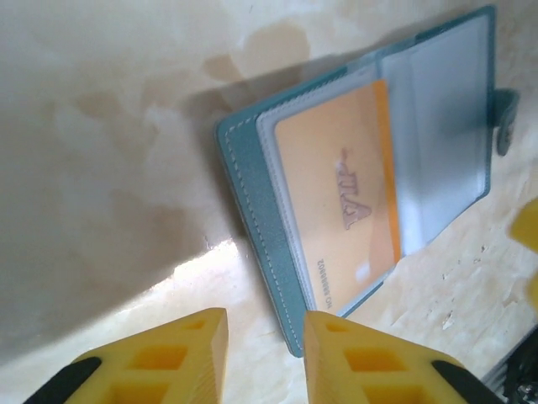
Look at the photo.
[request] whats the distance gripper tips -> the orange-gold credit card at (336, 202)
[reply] Approx. 0.054 meters.
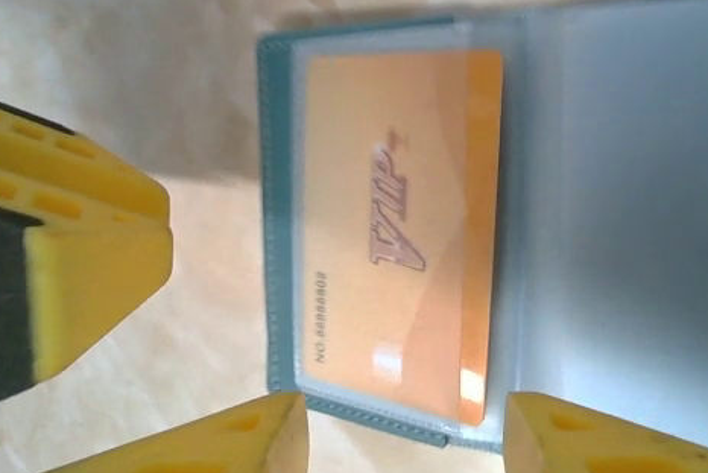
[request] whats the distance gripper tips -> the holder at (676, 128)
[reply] Approx. 0.072 meters.
